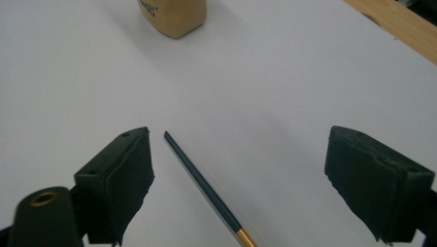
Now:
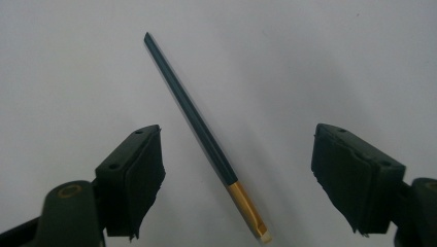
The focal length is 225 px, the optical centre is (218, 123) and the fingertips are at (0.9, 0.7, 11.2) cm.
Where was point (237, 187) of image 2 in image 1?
[243, 234]
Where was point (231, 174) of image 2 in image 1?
[236, 223]
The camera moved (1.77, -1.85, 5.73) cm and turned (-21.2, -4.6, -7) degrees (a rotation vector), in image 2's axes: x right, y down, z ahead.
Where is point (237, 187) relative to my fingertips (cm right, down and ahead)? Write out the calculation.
In image 1: (243, 234)
Lens distortion: small
With the camera's turn undone = (243, 234) rotated by (21.2, 4.6, 7) degrees = (250, 147)
Shift in y = 147 - 187 = -40 px
Pixels from centre = 147 - 123 = 24 px
Depth = (focal length * move down - pixels from centre * move ahead) / shift = (225 * (-1.85) - 24 * 5.73) / (-40) = (-416.25 - 137.52) / (-40) = -553.77 / (-40) = 13.8 cm
Right of the camera = (x - centre x) * depth / focal length = (237 - 218) * 13.8 / 225 = 1.2 cm
Down from the camera = (y - centre y) * depth / focal length = (187 - 123) * 13.8 / 225 = 3.9 cm
From the fingertips = (right, down, depth) - fingertips = (1.2, 3.9, 13.8) - (0.9, 0.7, 11.2) = (0.3, 3.2, 2.6) cm
Is that point where the fingertips would close? no
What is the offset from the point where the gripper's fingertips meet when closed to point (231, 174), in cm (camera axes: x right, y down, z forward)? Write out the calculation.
In image 1: (236, 223)
Lens distortion: small
With the camera's turn undone = (236, 223) rotated by (21.2, 4.6, 7) degrees = (246, 137)
Shift in y = 137 - 174 = -37 px
Pixels from centre = 137 - 123 = 14 px
Depth = (focal length * move down - pixels from centre * move ahead) / shift = (225 * (-1.85) - 14 * 5.73) / (-37) = (-416.25 - 80.22) / (-37) = -496.47 / (-37) = 13.4 cm
Right of the camera = (x - centre x) * depth / focal length = (231 - 218) * 13.4 / 225 = 0.8 cm
Down from the camera = (y - centre y) * depth / focal length = (174 - 123) * 13.4 / 225 = 3.0 cm
From the fingertips = (right, down, depth) - fingertips = (0.8, 3.0, 13.4) - (0.9, 0.7, 11.2) = (-0.1, 2.3, 2.2) cm
Is that point where the fingertips would close? no
